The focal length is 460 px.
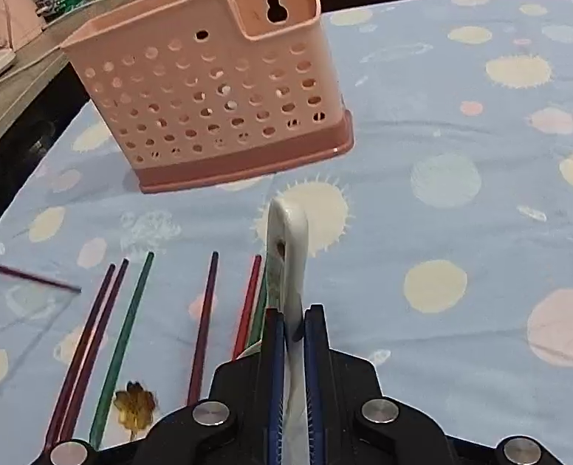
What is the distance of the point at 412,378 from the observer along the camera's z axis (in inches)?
8.27

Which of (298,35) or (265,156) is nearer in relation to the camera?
(298,35)

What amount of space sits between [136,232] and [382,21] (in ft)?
1.19

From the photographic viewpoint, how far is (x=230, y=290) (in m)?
0.28

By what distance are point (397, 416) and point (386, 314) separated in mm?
171

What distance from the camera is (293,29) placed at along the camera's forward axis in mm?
270

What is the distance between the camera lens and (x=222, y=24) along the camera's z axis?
26.5cm

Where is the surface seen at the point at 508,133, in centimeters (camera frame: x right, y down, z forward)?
(16.1, -7.1, 30.0)

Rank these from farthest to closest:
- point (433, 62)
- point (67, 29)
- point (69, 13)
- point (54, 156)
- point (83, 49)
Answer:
point (69, 13), point (67, 29), point (54, 156), point (433, 62), point (83, 49)

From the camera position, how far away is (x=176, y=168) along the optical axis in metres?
0.36

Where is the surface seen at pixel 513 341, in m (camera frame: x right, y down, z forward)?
(0.112, 0.055, 0.203)

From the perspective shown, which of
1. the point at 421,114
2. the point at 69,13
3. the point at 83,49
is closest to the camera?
the point at 83,49

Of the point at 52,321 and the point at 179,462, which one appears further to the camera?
the point at 52,321

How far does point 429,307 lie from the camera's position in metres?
0.23

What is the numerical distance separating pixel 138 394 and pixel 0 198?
680 mm

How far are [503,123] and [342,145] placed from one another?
125 millimetres

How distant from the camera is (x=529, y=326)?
0.20 meters

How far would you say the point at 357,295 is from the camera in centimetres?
25.2

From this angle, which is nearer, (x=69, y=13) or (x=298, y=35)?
(x=298, y=35)

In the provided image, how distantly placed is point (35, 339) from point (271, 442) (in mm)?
296

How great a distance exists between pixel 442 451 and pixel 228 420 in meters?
0.04

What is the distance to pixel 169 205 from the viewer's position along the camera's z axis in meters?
0.36

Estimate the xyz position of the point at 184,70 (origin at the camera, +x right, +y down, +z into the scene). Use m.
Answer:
(-0.069, -0.109, 0.290)
